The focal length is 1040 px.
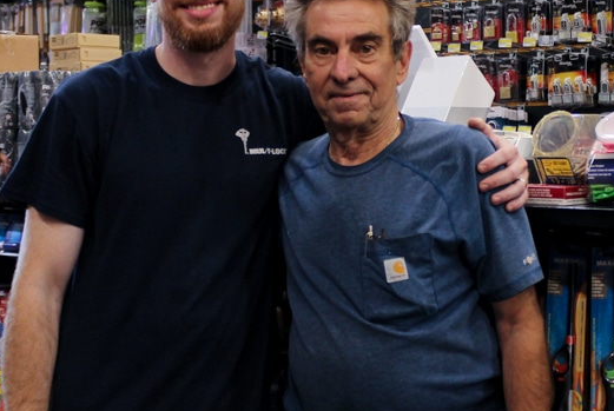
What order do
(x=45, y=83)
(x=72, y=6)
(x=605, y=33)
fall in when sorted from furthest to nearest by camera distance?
(x=72, y=6) → (x=605, y=33) → (x=45, y=83)

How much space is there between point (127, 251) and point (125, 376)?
0.79ft

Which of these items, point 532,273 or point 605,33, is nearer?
point 532,273

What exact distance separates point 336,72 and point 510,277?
463 mm

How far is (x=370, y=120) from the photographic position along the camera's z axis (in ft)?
5.99

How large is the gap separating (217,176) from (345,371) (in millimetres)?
484

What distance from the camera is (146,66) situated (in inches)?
83.4

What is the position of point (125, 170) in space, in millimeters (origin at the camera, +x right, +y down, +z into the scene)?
(-340, -68, 2038)

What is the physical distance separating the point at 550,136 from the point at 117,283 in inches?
37.4

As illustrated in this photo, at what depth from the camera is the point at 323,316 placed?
6.04ft

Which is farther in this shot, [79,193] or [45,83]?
[45,83]

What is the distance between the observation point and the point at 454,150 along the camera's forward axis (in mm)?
1825

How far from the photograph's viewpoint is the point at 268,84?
217 centimetres

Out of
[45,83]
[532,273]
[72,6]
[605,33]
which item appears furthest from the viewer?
[72,6]

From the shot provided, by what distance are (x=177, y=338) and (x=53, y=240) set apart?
0.30 metres

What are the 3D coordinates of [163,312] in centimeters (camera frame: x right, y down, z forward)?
(-27, 20, 205)

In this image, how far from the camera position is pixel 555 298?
206 cm

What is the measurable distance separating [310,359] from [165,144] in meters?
0.52

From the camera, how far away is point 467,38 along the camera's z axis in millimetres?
4633

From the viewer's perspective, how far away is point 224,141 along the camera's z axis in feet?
6.75

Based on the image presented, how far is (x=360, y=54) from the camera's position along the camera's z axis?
181 cm

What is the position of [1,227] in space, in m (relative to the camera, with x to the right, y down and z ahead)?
(-0.97, 0.07, 3.52)

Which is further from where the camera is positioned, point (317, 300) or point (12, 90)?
point (12, 90)
